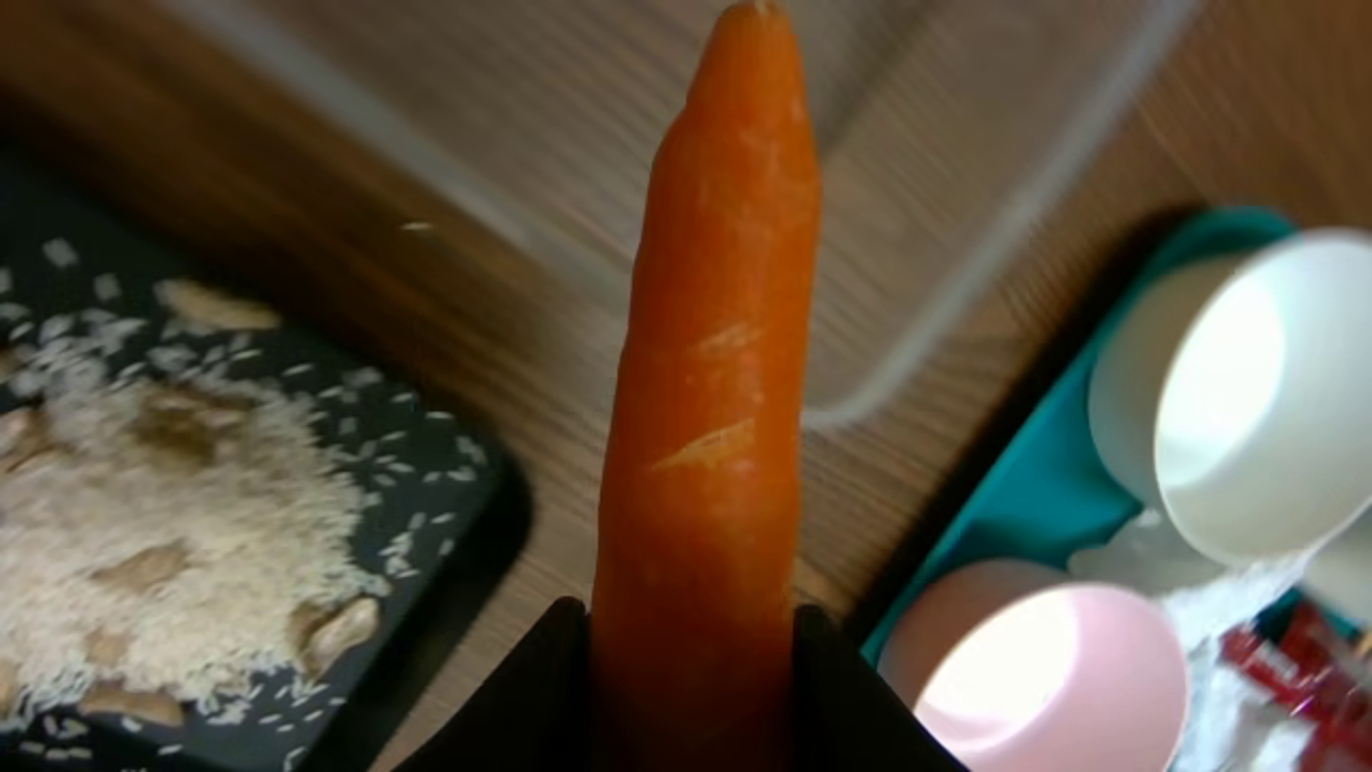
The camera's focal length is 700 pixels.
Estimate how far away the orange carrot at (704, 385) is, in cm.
8.5
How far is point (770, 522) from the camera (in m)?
0.080
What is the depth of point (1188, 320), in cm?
23.4
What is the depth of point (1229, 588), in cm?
28.1
